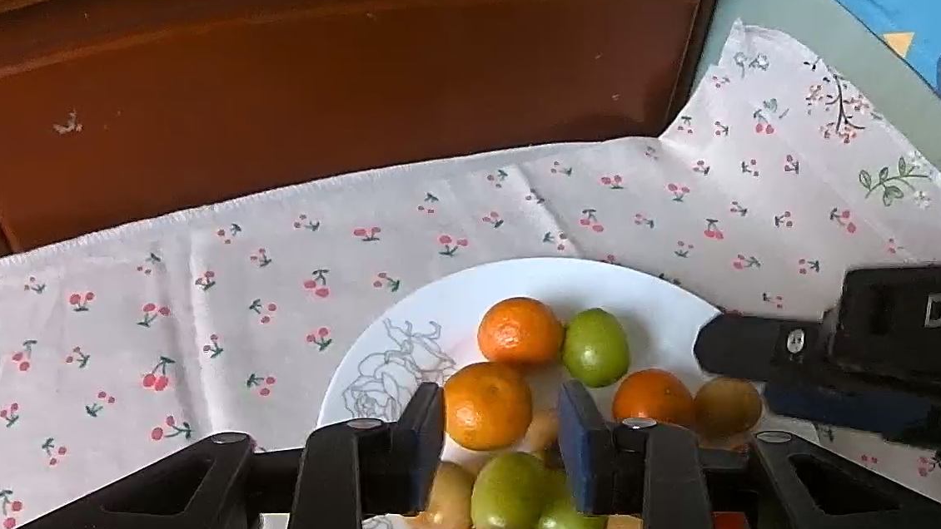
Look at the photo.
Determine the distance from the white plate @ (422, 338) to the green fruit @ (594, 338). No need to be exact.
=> ~7 centimeters
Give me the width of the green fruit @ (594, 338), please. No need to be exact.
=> ~3 centimeters
